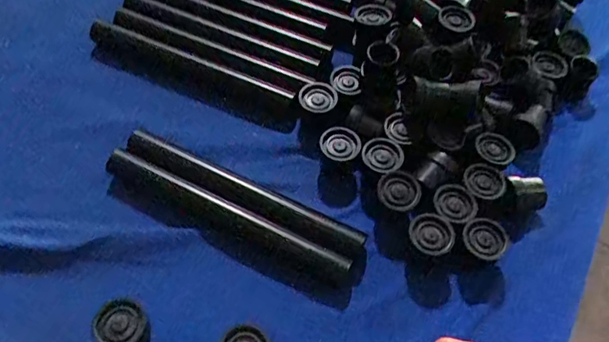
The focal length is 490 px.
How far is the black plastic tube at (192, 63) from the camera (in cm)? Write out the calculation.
Opposite edges: (90, 28), (294, 110)
Real size ≈ 21.5 cm
Size in the image = √((294 - 90)² + (110 - 28)²) = 220 px
Distance from the camera = focal length × real size / size in the image = 490 × 21.5 / 220 = 47.9 cm
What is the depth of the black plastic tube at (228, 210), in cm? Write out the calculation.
Opposite edges: (108, 157), (347, 273)
Real size ≈ 21.9 cm
Size in the image = √((347 - 108)² + (273 - 157)²) = 266 px
Distance from the camera = focal length × real size / size in the image = 490 × 21.9 / 266 = 40.3 cm
